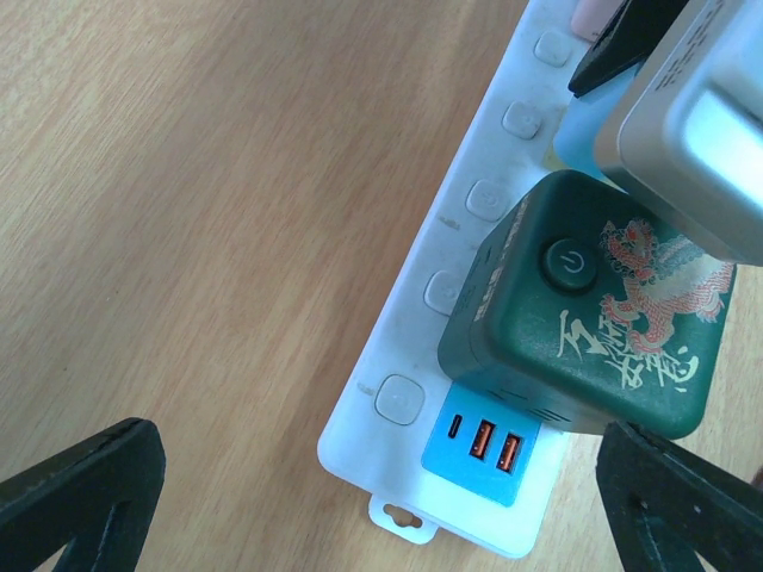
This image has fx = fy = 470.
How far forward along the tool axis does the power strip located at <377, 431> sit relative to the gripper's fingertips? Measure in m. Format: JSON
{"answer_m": 0.047}
